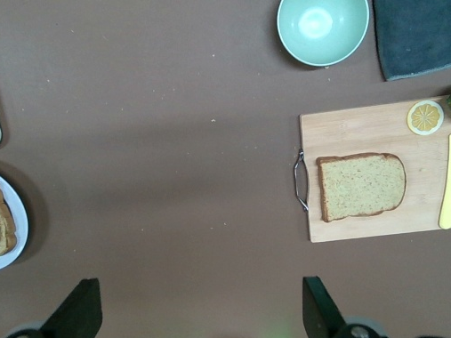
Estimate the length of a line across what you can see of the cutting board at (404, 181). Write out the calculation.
Physical span ≈ 23.8 cm
Endpoints: (397, 102), (410, 232)
Apparent span = √((410 − 397)² + (232 − 102)²) = 131 px
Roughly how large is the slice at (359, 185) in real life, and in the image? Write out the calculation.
Physical span ≈ 15.3 cm
Endpoints: (320, 190), (405, 181)
Apparent span = √((405 − 320)² + (190 − 181)²) = 85 px
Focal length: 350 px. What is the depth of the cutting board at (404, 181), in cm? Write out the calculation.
Depth = focal length × physical span / apparent span = 350 × 23.8 / 131 = 63.6 cm
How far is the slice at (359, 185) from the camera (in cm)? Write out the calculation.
Depth = focal length × physical span / apparent span = 350 × 15.3 / 85 = 63.0 cm
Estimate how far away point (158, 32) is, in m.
0.56
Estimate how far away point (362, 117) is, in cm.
57.8
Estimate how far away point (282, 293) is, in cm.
67.1
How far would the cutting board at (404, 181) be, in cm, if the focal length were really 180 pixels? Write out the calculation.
Depth = focal length × physical span / apparent span = 180 × 23.8 / 131 = 32.7 cm
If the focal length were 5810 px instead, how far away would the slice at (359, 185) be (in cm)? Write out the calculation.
Depth = focal length × physical span / apparent span = 5810 × 15.3 / 85 = 1045.8 cm
